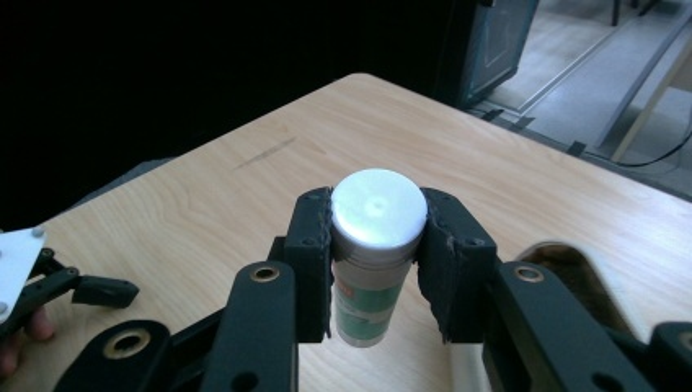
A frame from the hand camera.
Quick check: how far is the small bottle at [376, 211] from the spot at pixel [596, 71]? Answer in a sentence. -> Measured point to point, the small bottle at [376, 211] and the spot at pixel [596, 71] are 241.4 centimeters apart.
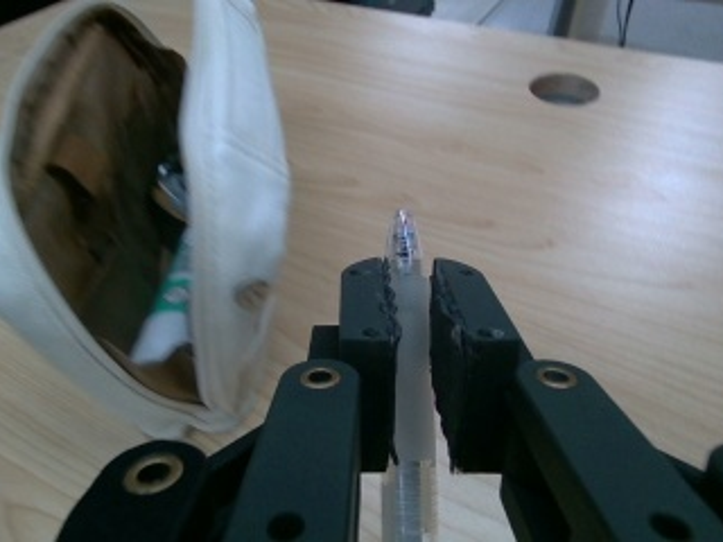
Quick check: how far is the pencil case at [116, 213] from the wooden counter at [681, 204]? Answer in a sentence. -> Measured point to point, the pencil case at [116, 213] and the wooden counter at [681, 204] are 28.8 centimeters apart.
